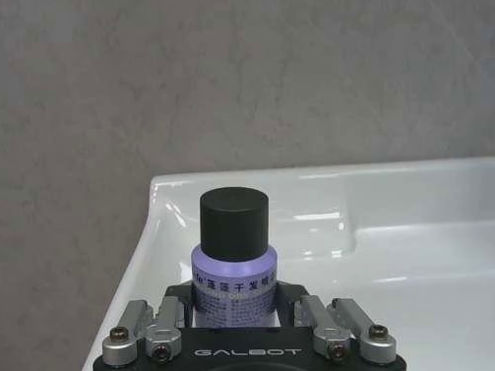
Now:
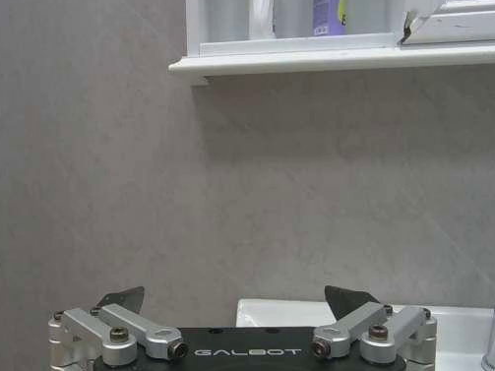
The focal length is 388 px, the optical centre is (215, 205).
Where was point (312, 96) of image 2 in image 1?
out of view
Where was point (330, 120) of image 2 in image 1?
out of view
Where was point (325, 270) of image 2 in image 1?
[280, 120]
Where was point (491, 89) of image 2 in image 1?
out of view
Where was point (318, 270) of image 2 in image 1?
[269, 119]
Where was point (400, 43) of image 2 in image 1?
out of view
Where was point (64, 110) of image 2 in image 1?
out of view
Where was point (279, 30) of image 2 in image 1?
out of view
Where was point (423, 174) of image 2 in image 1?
out of view
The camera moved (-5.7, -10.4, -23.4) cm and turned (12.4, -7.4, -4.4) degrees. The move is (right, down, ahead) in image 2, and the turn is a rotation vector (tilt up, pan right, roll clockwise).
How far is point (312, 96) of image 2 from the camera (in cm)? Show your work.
In image 1: out of view, so can't triangulate
Depth by eye ~ 60.7 cm
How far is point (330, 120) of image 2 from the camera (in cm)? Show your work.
In image 1: out of view, so can't triangulate
Depth by eye ~ 60.9 cm
